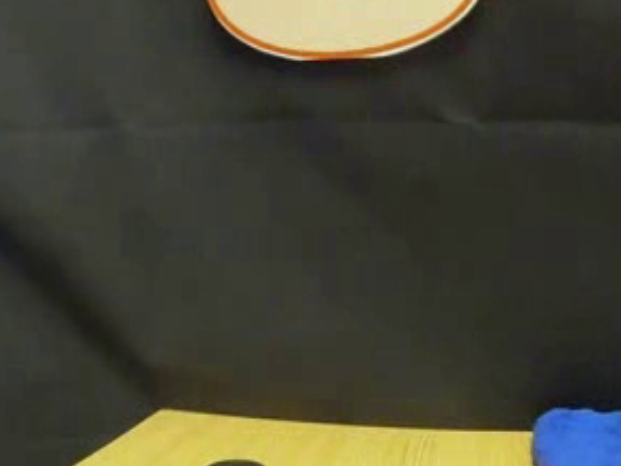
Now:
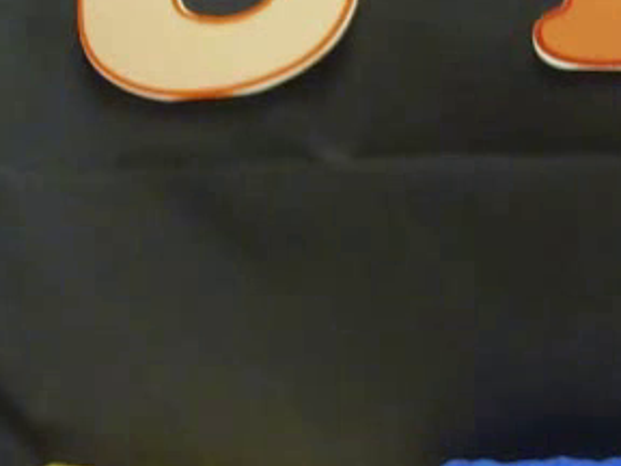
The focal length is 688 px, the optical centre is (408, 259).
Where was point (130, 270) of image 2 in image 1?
[259, 223]
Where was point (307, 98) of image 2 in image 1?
[437, 63]
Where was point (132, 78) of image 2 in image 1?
[263, 39]
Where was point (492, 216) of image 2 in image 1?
[609, 183]
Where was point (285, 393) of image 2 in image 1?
[404, 343]
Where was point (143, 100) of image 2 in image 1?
[274, 59]
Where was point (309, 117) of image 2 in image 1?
[438, 81]
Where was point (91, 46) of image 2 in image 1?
[220, 6]
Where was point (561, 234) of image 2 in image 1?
out of view
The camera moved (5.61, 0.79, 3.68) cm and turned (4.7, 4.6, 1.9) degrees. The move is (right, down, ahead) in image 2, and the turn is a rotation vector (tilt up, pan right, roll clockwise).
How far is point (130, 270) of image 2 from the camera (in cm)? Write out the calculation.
Same point in image 1: (259, 223)
Lens distortion: too large to triangulate
Depth ~ 56.0 cm
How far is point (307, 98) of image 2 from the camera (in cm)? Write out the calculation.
Same point in image 1: (437, 63)
Lens distortion: too large to triangulate
Depth ~ 54.1 cm
